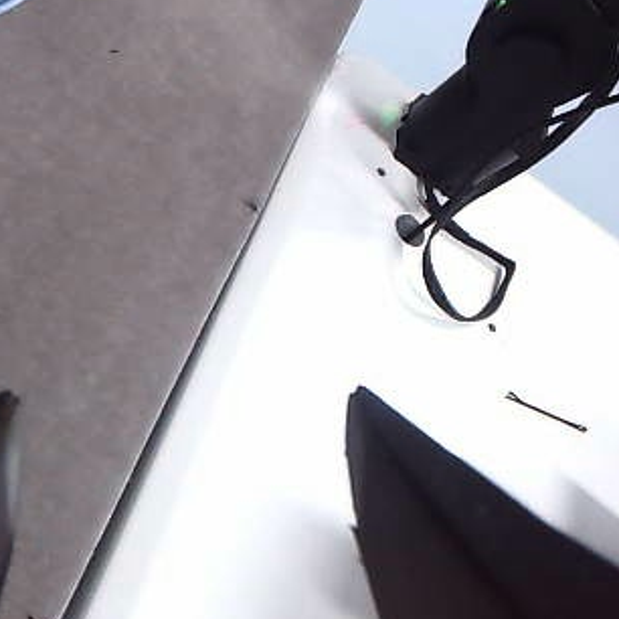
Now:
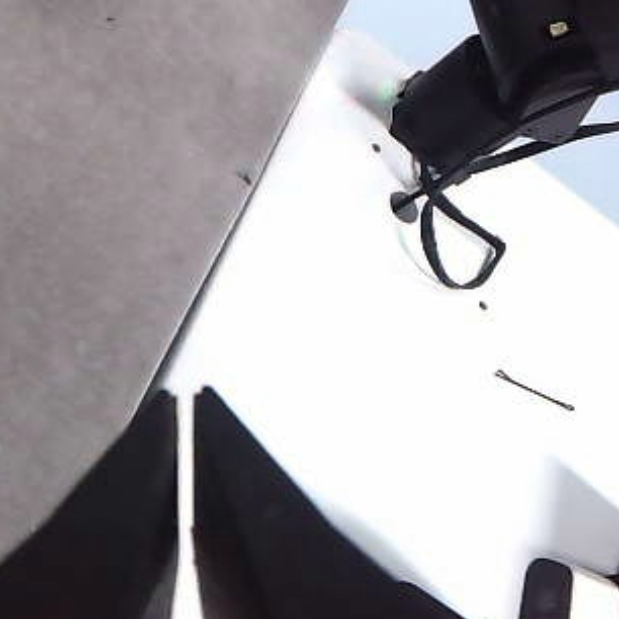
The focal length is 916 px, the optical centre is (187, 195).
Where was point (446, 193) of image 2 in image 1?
[453, 217]
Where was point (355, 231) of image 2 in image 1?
[362, 255]
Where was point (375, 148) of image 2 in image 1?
[380, 172]
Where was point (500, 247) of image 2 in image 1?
[511, 266]
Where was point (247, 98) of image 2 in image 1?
[252, 125]
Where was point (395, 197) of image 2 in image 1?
[401, 221]
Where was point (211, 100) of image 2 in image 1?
[216, 128]
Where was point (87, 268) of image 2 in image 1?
[96, 298]
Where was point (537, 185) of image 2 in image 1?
[543, 204]
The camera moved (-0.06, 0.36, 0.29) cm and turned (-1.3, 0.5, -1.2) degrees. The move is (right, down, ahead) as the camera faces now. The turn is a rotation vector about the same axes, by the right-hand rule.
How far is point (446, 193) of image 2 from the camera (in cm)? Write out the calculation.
Match in image 1: (453, 217)
Lens distortion: small
Without the rotation = (453, 217) rotated by (1.3, -0.5, 1.2) degrees = (444, 202)
Shift in y = 202 - 193 = 9 px, too small to triangulate
Depth ≈ 54.5 cm
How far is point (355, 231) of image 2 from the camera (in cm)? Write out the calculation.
Match in image 1: (362, 255)
Lens distortion: small
Without the rotation = (362, 255) rotated by (1.3, -0.5, 1.2) degrees = (352, 238)
Shift in y = 238 - 231 = 7 px, too small to triangulate
Depth ≈ 49.3 cm
